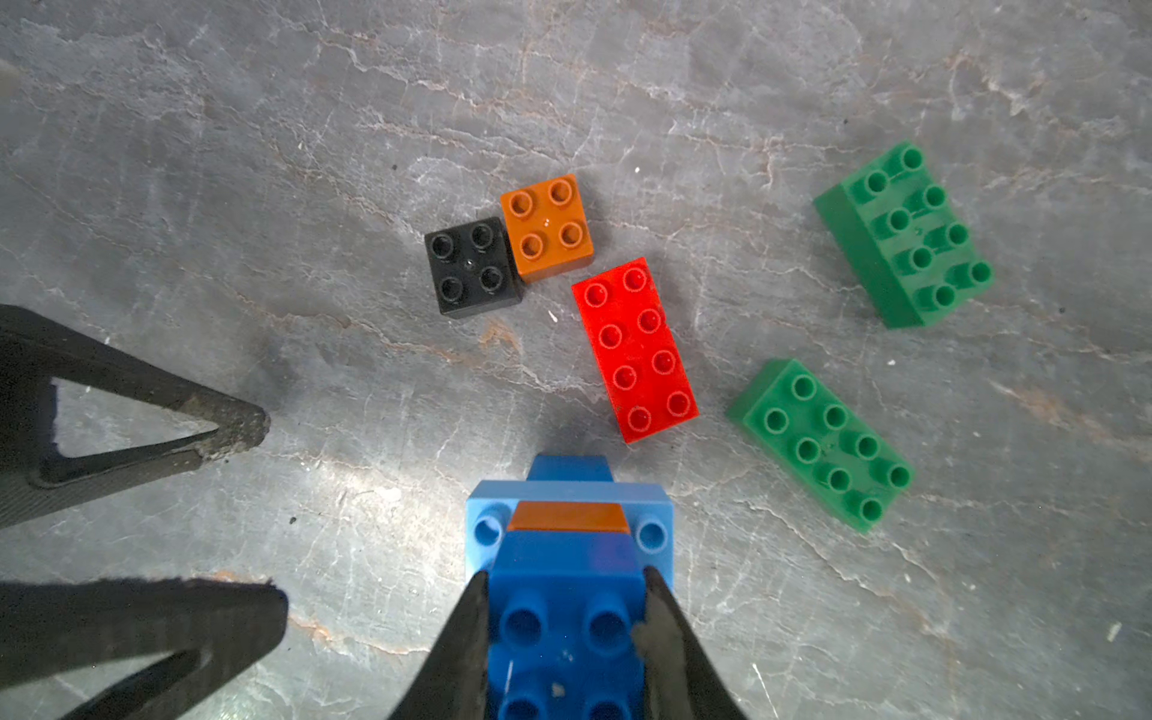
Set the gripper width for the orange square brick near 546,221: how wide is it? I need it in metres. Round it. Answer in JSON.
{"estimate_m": 0.03}
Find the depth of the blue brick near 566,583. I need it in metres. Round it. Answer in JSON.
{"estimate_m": 0.08}
